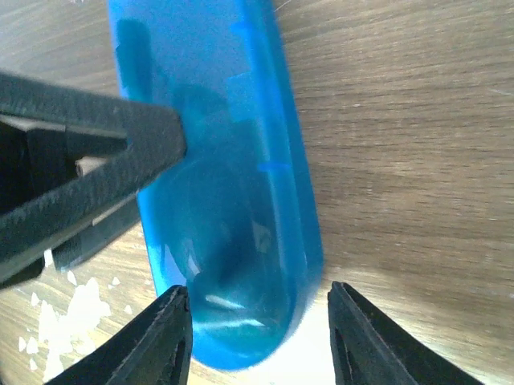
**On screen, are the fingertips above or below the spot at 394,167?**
In the photo, the fingertips are below the spot at 394,167.

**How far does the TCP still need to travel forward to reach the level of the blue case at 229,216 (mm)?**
24 mm from the fingertips.

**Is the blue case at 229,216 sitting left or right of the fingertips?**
The blue case at 229,216? left.

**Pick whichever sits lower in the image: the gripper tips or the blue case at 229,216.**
In the image, the gripper tips appear lower than the blue case at 229,216.

